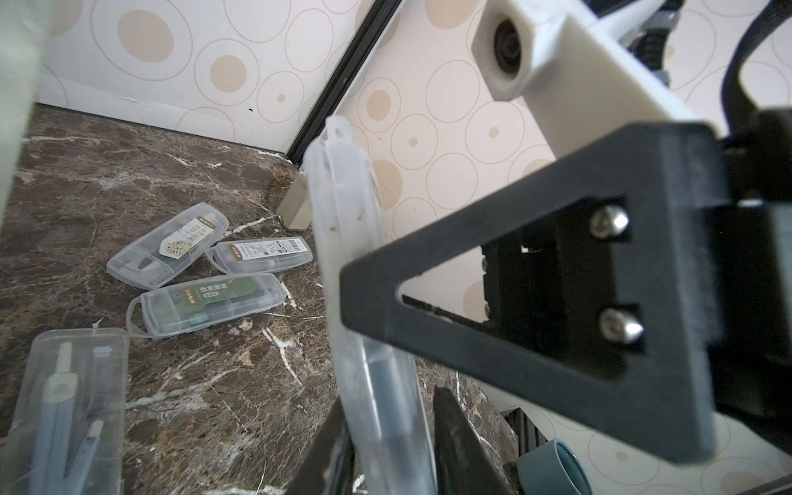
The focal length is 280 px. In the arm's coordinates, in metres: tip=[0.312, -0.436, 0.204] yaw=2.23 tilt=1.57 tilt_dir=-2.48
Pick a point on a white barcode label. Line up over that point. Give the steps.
White barcode label: at (279, 246)
Spot straight below the gripper: (393, 403)
Gap right in the image ≈ -0.069 m
Gap up in the image ≈ 0.271 m
Image right, in the arm's axes = (cos(yaw), sin(yaw)) = (cos(2.23), sin(2.23)) = (-0.612, 0.790)
Image up, in the arm's axes = (-sin(yaw), cos(yaw)) = (-0.790, -0.612)
Move = gap right * image right + gap up * image up = -0.069 * (-0.612, 0.790) + 0.271 * (-0.790, -0.612) = (-0.172, -0.220) m
Target = tip + move = (0.312, -0.436) + (-0.172, -0.220) = (0.140, -0.656) m
Distance to move = sqrt((-0.172)^2 + (-0.220)^2) = 0.279 m
Lined up to begin with (within 0.02 m)? 0.279 >= 0.02, so no
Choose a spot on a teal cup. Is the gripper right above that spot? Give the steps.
Teal cup: at (551, 473)
Spot straight below the gripper: (393, 403)
Gap right in the image ≈ 0.387 m
Gap up in the image ≈ 0.147 m, after correcting for the viewing angle (in raw pixels, the point is below the landing spot)
Image right, in the arm's axes = (cos(yaw), sin(yaw)) = (cos(2.23), sin(2.23)) = (-0.612, 0.790)
Image up, in the arm's axes = (-sin(yaw), cos(yaw)) = (-0.790, -0.612)
Move = gap right * image right + gap up * image up = 0.387 * (-0.612, 0.790) + 0.147 * (-0.790, -0.612) = (-0.353, 0.216) m
Target = tip + move = (0.312, -0.436) + (-0.353, 0.216) = (-0.041, -0.220) m
Distance to move = sqrt((-0.353)^2 + 0.216^2) = 0.414 m
Lined up (within 0.02 m)? 0.414 >= 0.02, so no
